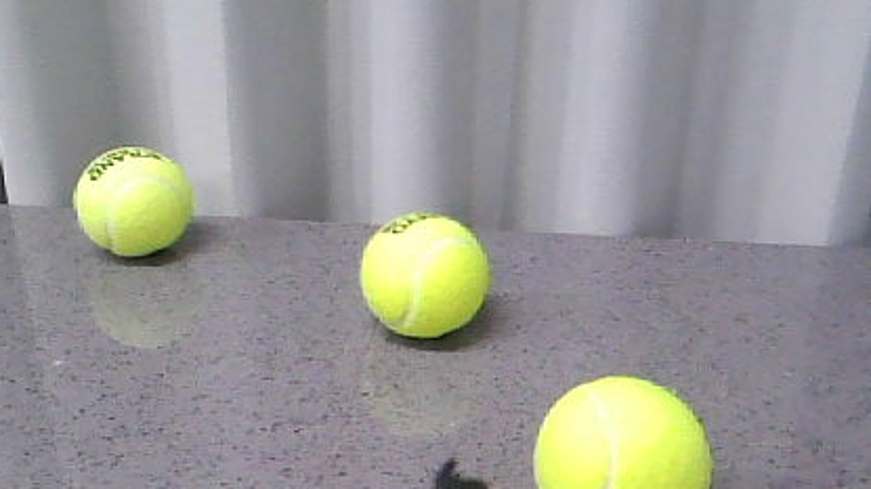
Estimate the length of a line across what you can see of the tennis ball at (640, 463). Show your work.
Real size ≈ 6.5 cm
Edges: (536, 463), (712, 463)
Size in the image = 712 − 536 = 176 px
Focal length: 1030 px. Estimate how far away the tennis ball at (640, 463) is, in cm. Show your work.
Depth = focal length × real size / size in the image = 1030 × 6.5 / 176 = 38.0 cm
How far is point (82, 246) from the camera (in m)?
0.653
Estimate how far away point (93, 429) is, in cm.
47.5
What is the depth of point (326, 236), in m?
0.678
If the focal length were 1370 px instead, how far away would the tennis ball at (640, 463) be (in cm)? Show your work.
Depth = focal length × real size / size in the image = 1370 × 6.5 / 176 = 50.6 cm
